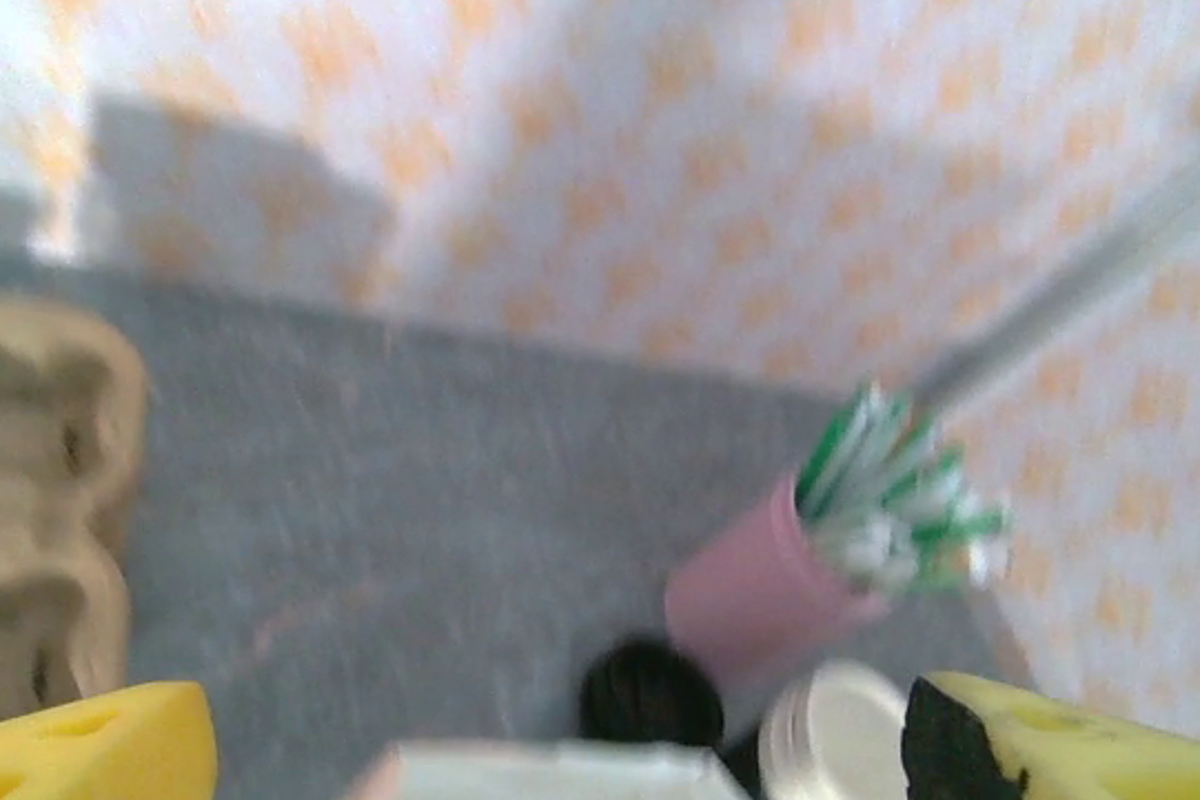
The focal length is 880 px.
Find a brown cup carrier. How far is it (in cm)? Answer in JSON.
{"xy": [3, 450], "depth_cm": 40.3}
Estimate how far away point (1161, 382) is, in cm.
76.0
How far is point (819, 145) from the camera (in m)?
0.653
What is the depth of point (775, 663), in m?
0.622
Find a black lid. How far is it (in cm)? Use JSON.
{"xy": [644, 694], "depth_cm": 57.8}
